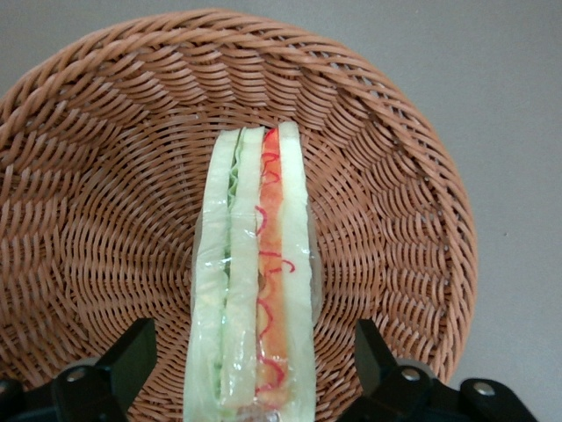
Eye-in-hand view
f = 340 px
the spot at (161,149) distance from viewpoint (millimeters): 214
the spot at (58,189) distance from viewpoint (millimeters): 211
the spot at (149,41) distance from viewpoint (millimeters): 164
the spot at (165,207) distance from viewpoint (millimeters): 222
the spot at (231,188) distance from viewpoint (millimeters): 161
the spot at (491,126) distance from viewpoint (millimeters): 233
